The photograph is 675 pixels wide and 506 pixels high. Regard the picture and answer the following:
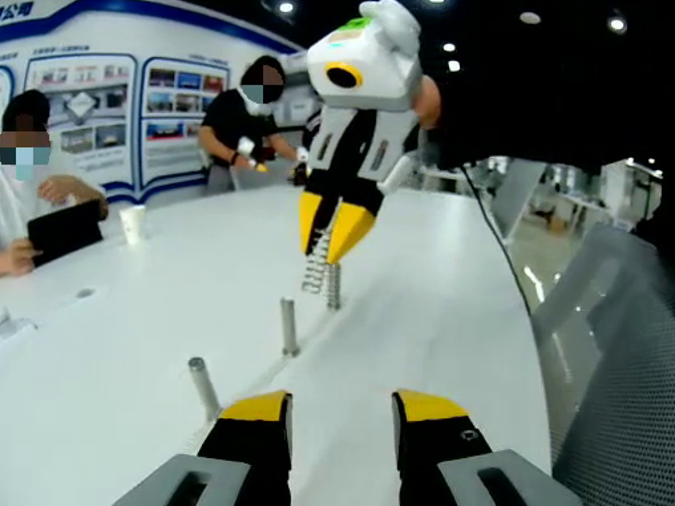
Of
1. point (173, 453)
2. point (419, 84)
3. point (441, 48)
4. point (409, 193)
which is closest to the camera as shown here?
point (173, 453)

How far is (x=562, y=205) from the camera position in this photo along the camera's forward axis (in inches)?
142.01

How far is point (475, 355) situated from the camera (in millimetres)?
251

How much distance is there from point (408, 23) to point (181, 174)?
2.474m

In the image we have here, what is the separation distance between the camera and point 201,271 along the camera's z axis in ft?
1.373

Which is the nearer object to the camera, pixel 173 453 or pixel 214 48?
pixel 173 453

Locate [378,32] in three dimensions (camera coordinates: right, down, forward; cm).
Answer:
(2.7, -14.7, 14.4)

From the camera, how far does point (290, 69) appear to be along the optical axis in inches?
92.93

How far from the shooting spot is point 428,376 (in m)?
0.228

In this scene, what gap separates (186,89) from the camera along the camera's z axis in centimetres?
188.7

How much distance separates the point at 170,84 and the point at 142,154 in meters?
0.647

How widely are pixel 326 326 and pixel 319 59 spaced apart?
256mm

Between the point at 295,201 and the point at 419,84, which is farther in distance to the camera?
the point at 295,201

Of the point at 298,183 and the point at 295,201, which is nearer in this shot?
the point at 295,201

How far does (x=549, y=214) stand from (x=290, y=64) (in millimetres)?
4469

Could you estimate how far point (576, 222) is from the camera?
3.510 m

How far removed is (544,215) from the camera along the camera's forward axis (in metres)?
3.816

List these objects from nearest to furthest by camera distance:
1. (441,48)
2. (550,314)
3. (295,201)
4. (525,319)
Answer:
1. (550,314)
2. (525,319)
3. (295,201)
4. (441,48)

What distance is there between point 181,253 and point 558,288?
62.9 cm

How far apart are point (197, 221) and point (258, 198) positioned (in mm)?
383

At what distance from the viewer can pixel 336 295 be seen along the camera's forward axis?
32.8 cm

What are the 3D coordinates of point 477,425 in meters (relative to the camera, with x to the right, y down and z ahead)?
(0.109, 0.133, 0.169)

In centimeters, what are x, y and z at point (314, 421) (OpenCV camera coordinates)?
(-1.7, 12.4, 18.0)
